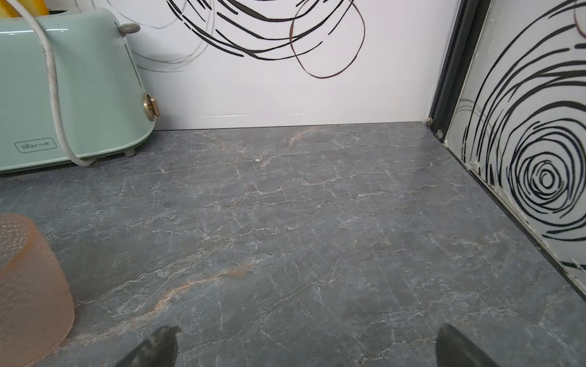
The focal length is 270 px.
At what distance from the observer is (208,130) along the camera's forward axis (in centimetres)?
45.6

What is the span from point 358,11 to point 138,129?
368 millimetres

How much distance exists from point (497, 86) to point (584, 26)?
0.11 meters

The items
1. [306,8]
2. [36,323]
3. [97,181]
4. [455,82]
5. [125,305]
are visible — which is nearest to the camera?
[36,323]

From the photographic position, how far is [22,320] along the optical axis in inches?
6.67

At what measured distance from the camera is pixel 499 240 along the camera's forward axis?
10.04 inches

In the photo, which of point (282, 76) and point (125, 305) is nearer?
point (125, 305)

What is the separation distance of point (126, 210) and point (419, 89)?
48.3cm

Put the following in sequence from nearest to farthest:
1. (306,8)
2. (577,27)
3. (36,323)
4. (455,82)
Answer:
(36,323)
(577,27)
(306,8)
(455,82)

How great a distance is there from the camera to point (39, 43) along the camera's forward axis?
0.29 meters

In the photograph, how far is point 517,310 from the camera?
0.20m

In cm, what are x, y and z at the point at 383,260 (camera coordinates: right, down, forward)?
(8.4, 6.7, 24.4)

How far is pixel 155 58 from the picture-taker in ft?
1.47

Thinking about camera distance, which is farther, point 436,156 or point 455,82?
point 455,82

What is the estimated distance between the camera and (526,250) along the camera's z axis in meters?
0.24

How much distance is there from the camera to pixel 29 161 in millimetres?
347

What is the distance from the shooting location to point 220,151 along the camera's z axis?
15.91 inches

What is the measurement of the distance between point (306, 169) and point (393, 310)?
0.658ft

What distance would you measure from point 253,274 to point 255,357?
0.208 ft

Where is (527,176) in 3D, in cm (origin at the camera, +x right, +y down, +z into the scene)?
(29.3, -0.8, 31.6)

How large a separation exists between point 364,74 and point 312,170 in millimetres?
212

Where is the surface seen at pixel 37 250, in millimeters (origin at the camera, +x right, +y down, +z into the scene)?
(-157, 38, 172)

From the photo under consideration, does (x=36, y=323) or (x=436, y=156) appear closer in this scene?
(x=36, y=323)
